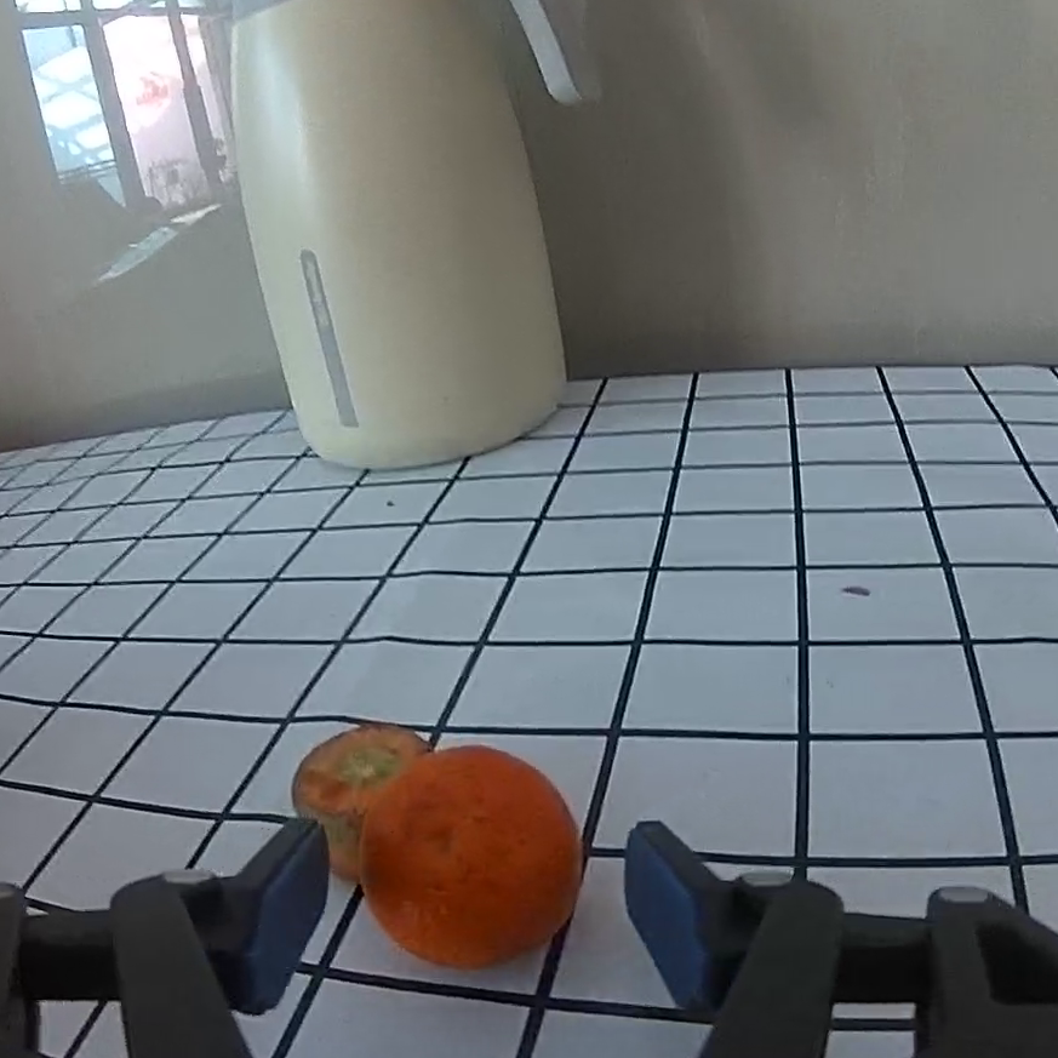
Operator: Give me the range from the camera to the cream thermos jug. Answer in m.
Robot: ~0.328 meters
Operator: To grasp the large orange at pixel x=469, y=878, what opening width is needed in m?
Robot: ~0.037 meters
